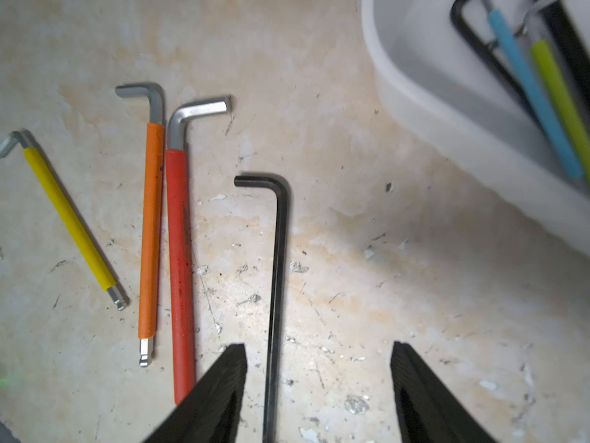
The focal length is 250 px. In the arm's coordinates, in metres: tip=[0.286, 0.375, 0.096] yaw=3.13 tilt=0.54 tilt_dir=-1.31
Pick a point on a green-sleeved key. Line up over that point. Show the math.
Green-sleeved key: pixel (575, 127)
Spot straight below the gripper: (325, 300)
Gap right in the image ≈ 0.150 m
Gap up in the image ≈ 0.105 m
Image right, in the arm's axes = (cos(yaw), sin(yaw)) = (cos(3.13), sin(3.13)) = (-1.000, 0.012)
Image up, in the arm's axes = (-sin(yaw), cos(yaw)) = (-0.012, -1.000)
Move = gap right · image right + gap up · image up = 0.150 · (-1.000, 0.012) + 0.105 · (-0.012, -1.000) = (-0.151, -0.103) m
Goal = tip + move = (0.286, 0.375) + (-0.151, -0.103) = (0.135, 0.272) m
Distance to move = √((-0.151)² + (-0.103)²) = 0.183 m
Lined up before moving (within 0.02 m)? 0.183 ≥ 0.02, so no
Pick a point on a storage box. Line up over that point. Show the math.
Storage box: pixel (444, 115)
Spot straight below the gripper: (325, 300)
Gap right in the image ≈ 0.061 m
Gap up in the image ≈ 0.097 m
Image right, in the arm's axes = (cos(yaw), sin(yaw)) = (cos(3.13), sin(3.13)) = (-1.000, 0.012)
Image up, in the arm's axes = (-sin(yaw), cos(yaw)) = (-0.012, -1.000)
Move = gap right · image right + gap up · image up = 0.061 · (-1.000, 0.012) + 0.097 · (-0.012, -1.000) = (-0.062, -0.096) m
Goal = tip + move = (0.286, 0.375) + (-0.062, -0.096) = (0.224, 0.279) m
Distance to move = √((-0.062)² + (-0.096)²) = 0.114 m
Lined up before moving (within 0.02 m)? 0.114 ≥ 0.02, so no
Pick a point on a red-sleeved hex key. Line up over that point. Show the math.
Red-sleeved hex key: pixel (179, 268)
Spot straight below the gripper: (325, 300)
Gap right in the image ≈ -0.108 m
Gap up in the image ≈ 0.020 m
Image right, in the arm's axes = (cos(yaw), sin(yaw)) = (cos(3.13), sin(3.13)) = (-1.000, 0.012)
Image up, in the arm's axes = (-sin(yaw), cos(yaw)) = (-0.012, -1.000)
Move = gap right · image right + gap up · image up = -0.108 · (-1.000, 0.012) + 0.020 · (-0.012, -1.000) = (0.108, -0.021) m
Goal = tip + move = (0.286, 0.375) + (0.108, -0.021) = (0.394, 0.354) m
Distance to move = √(0.108² + (-0.021)²) = 0.110 m
Lined up before moving (within 0.02 m)? 0.110 ≥ 0.02, so no
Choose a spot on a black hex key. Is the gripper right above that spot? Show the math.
Black hex key: pixel (277, 268)
Spot straight below the gripper: (325, 300)
Gap right in the image ≈ -0.034 m
Gap up in the image ≈ 0.021 m
Image right, in the arm's axes = (cos(yaw), sin(yaw)) = (cos(3.13), sin(3.13)) = (-1.000, 0.012)
Image up, in the arm's axes = (-sin(yaw), cos(yaw)) = (-0.012, -1.000)
Move = gap right · image right + gap up · image up = -0.034 · (-1.000, 0.012) + 0.021 · (-0.012, -1.000) = (0.034, -0.021) m
Goal = tip + move = (0.286, 0.375) + (0.034, -0.021) = (0.320, 0.354) m
Distance to move = √(0.034² + (-0.021)²) = 0.040 m
Lined up (within 0.02 m)? 0.040 ≥ 0.02, so no
